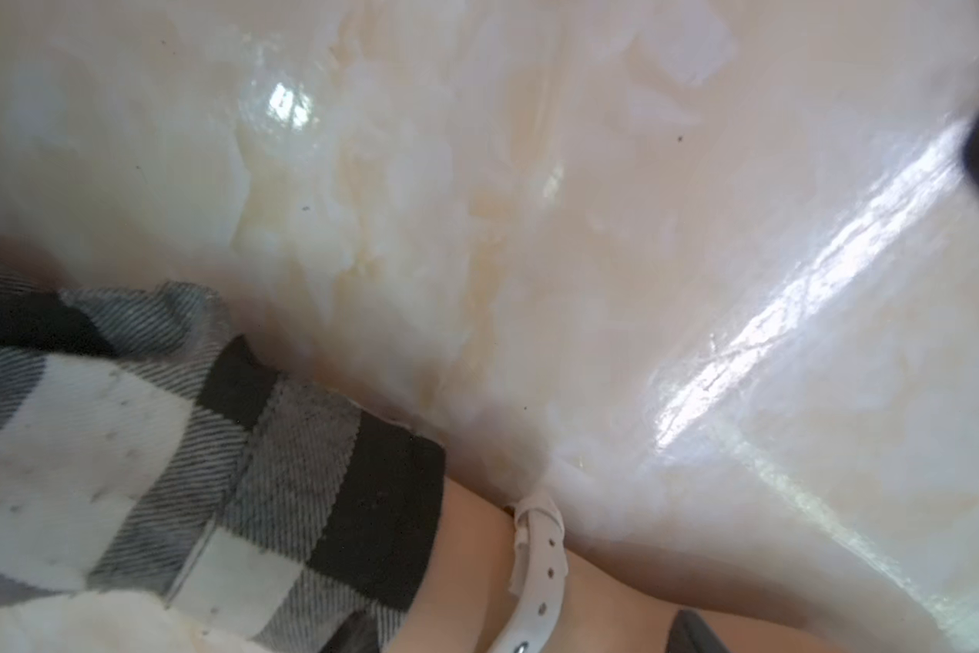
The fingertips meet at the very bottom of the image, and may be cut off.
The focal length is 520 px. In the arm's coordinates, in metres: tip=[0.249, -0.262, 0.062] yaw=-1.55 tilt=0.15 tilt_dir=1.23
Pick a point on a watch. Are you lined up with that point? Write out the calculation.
Watch: at (534, 603)
Spot straight below the gripper: (556, 461)
Offset right in the picture ≈ -0.001 m
Offset up in the picture ≈ -0.013 m
Picture right, in the arm's axes = (cos(yaw), sin(yaw)) = (cos(-1.55), sin(-1.55)) = (0.021, -1.000)
Picture up, in the arm's axes = (-sin(yaw), cos(yaw)) = (1.000, 0.021)
Move = offset right × picture right + offset up × picture up = -0.001 × (0.021, -1.000) + (-0.013) × (1.000, 0.021) = (-0.013, 0.001) m
New position = tip + move = (0.249, -0.262) + (-0.013, 0.001) = (0.236, -0.261) m
Distance to move = √((-0.013)² + 0.001²) = 0.013 m
Lined up (within 0.02 m)? 0.013 < 0.02, so yes
